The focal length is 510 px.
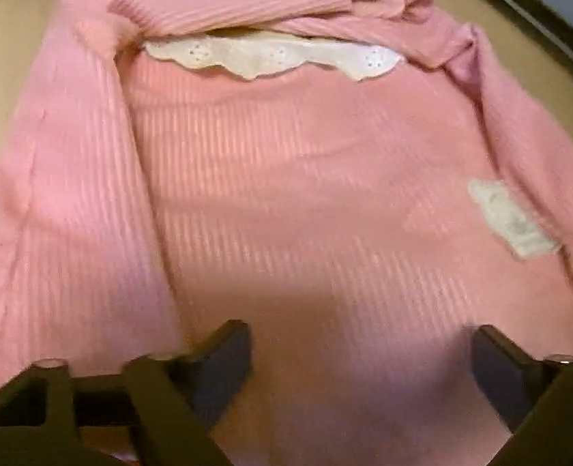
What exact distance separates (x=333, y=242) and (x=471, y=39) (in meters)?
0.184

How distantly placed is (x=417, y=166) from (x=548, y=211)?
7.0 cm

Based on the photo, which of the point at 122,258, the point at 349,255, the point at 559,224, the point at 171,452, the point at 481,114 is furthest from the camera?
the point at 481,114

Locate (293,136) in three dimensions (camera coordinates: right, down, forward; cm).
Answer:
(0.3, -4.2, 21.7)

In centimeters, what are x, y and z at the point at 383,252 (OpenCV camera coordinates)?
(3.5, 0.7, 18.2)

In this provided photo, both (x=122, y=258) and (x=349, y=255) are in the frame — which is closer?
(x=122, y=258)

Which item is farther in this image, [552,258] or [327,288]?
[552,258]

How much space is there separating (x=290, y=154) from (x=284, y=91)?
41 millimetres

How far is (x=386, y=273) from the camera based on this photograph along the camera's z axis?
175 mm

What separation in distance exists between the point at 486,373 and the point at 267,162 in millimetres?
121

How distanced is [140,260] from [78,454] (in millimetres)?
90

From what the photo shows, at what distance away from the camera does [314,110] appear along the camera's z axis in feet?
0.755

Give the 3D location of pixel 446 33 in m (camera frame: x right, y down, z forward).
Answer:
(0.099, -0.127, 0.293)

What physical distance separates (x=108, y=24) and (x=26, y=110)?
2.19 inches

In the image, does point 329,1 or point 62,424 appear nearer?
point 62,424

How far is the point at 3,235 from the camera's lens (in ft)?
0.470

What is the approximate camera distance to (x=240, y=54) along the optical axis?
238 mm

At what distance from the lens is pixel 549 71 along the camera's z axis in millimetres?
376

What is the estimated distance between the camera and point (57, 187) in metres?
0.158

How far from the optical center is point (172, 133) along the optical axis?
8.14 inches

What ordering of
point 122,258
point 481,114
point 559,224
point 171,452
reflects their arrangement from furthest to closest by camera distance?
point 481,114, point 559,224, point 122,258, point 171,452

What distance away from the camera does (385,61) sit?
0.870ft

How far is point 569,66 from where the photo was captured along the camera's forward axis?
0.401 m
